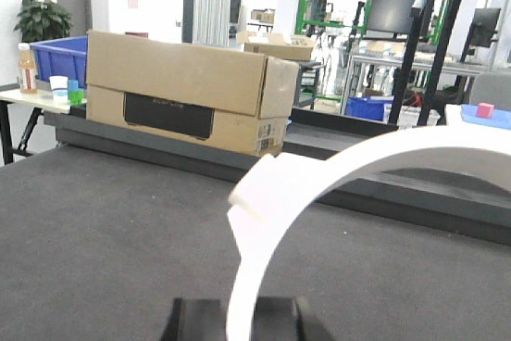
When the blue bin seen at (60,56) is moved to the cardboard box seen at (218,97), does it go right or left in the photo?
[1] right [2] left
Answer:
[1] right
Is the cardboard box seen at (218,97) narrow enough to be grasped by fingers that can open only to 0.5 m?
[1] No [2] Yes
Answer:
[2] Yes
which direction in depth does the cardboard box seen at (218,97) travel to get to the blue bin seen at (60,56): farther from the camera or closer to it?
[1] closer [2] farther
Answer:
[2] farther
